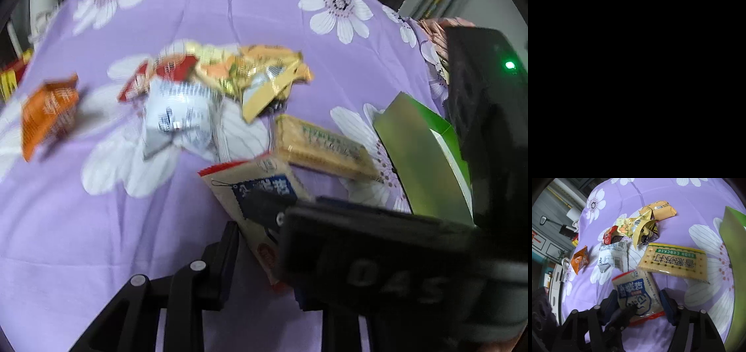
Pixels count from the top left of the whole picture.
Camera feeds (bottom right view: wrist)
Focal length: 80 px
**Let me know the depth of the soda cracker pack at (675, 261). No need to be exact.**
That's 11 centimeters.

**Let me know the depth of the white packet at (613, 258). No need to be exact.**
That's 15 centimeters.

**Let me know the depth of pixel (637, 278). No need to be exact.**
That's 13 centimeters.

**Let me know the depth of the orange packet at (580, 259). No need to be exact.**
That's 19 centimeters.

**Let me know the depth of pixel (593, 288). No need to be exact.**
That's 19 centimeters.

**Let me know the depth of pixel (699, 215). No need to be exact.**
That's 13 centimeters.

